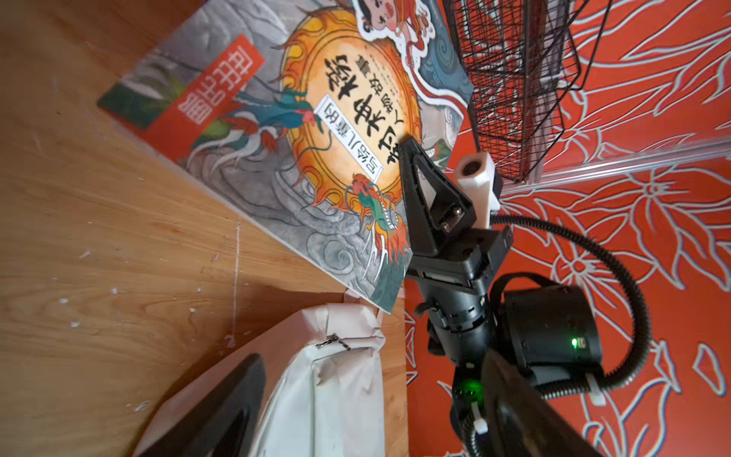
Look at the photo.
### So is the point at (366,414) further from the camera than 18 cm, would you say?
Yes.

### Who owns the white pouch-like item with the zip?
The photo can't tell.

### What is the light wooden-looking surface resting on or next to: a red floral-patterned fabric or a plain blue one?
A red floral-patterned one

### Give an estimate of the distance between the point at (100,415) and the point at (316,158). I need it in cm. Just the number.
24.6

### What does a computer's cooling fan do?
It moves air to carry heat away from the parts inside.

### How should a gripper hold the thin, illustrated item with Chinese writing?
Grip it gently but firmly near an edge so it doesn't bend, tear or slip.

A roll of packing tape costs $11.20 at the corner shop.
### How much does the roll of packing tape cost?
$11.20

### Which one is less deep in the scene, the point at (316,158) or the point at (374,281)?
point at (316,158)

